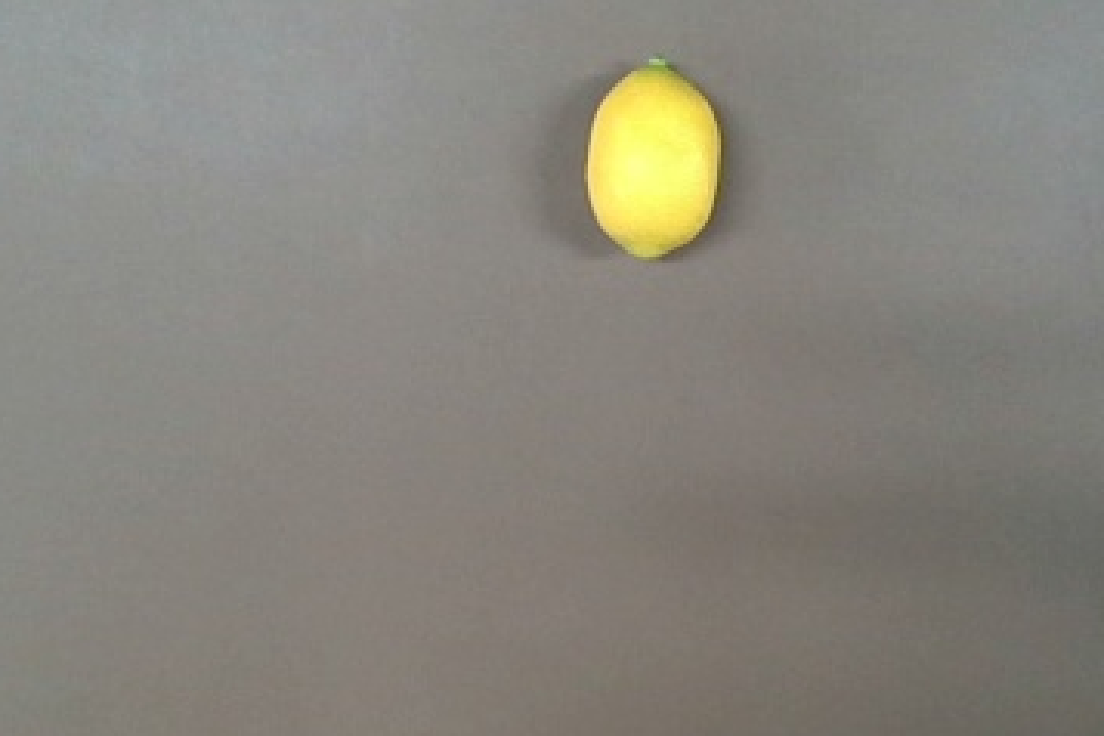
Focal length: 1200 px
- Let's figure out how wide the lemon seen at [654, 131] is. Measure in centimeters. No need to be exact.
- 6 centimeters
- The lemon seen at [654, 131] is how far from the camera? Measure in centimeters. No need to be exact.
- 54 centimeters
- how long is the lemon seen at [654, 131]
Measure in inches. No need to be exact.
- 4 inches
